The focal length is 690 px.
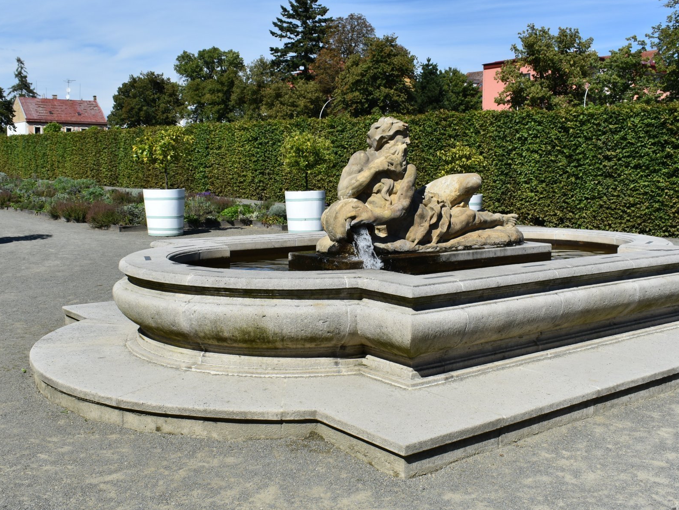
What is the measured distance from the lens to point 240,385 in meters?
4.79

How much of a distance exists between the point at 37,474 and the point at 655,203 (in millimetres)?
14716

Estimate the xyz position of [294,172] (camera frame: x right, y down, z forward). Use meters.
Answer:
(-1.56, -2.81, 23.49)

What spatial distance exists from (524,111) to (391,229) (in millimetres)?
12537

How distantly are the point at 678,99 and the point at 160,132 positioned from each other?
26471mm

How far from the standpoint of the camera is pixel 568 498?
3531mm

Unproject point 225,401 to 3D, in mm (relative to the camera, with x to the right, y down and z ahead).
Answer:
(-724, 934, 4402)

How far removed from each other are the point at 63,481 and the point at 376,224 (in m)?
3.46

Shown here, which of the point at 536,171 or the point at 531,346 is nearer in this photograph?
the point at 531,346

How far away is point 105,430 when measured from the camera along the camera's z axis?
446 cm

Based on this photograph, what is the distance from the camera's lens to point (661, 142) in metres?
15.2

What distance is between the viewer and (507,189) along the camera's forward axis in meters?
18.2

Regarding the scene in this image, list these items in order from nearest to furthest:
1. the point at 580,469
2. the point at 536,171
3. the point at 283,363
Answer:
the point at 580,469
the point at 283,363
the point at 536,171

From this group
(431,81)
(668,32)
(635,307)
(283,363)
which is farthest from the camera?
(431,81)

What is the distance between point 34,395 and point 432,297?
3061mm

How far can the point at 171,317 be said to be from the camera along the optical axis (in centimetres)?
505

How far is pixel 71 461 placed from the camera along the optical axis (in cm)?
397

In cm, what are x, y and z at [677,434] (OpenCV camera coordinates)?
(215, 113, 440)

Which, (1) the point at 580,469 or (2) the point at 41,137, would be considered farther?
(2) the point at 41,137

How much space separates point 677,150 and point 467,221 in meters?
10.2

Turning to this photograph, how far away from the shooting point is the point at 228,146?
89.3 ft

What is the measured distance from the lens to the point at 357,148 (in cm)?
2101

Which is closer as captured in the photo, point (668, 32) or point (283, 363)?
point (283, 363)
